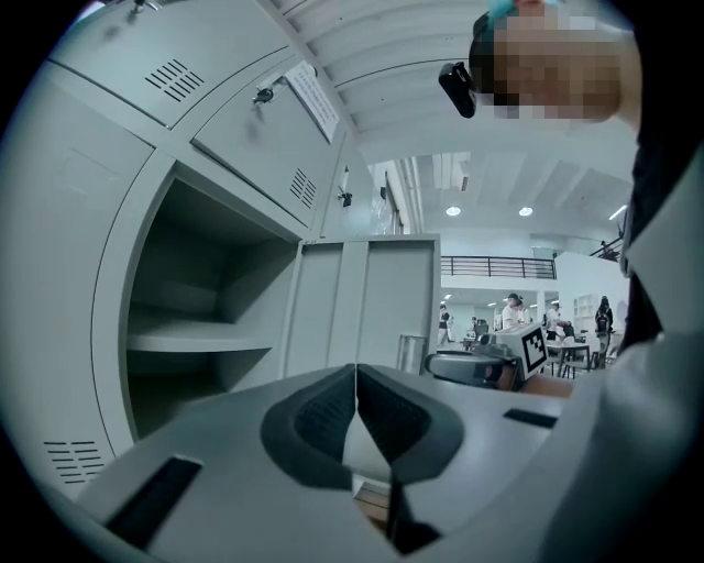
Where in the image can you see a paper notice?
(314, 98)

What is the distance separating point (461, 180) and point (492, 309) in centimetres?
391.3

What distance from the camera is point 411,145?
115.0 cm

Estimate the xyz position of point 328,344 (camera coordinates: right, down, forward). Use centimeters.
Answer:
(-4.1, 10.5, 26.7)

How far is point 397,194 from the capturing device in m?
4.50

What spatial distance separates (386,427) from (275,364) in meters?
0.31

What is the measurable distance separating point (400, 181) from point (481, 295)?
4171 mm

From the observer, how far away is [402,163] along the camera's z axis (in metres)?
3.68

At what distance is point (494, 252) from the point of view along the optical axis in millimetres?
4549

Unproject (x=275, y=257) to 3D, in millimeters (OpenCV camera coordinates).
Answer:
(-182, -57, 369)

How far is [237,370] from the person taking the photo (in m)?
0.36

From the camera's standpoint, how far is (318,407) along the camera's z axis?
0.228ft

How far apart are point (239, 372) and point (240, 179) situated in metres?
0.44

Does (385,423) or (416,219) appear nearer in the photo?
(385,423)

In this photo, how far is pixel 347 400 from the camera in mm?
94

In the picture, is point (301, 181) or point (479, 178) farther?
point (479, 178)

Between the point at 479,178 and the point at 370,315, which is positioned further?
the point at 479,178

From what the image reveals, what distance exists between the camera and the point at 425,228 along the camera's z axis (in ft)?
19.01
